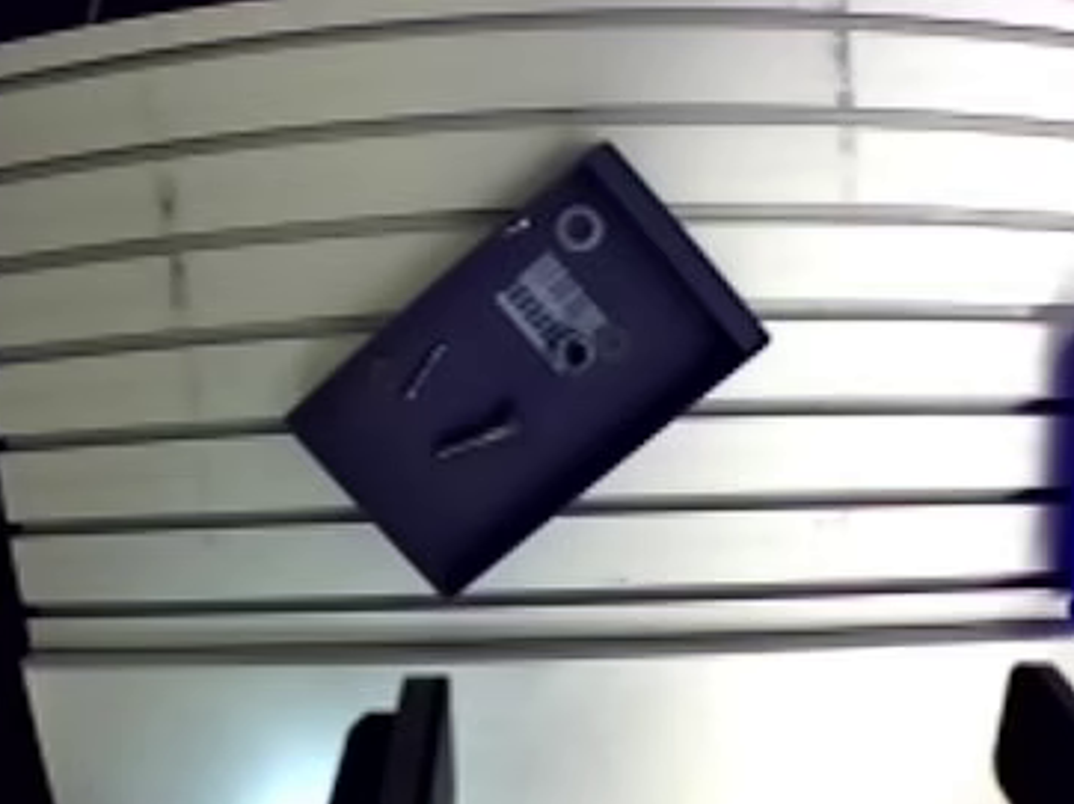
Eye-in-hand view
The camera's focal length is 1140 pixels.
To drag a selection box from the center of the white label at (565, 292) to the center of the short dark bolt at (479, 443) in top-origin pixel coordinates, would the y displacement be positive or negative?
positive

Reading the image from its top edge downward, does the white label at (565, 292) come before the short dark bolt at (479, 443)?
yes

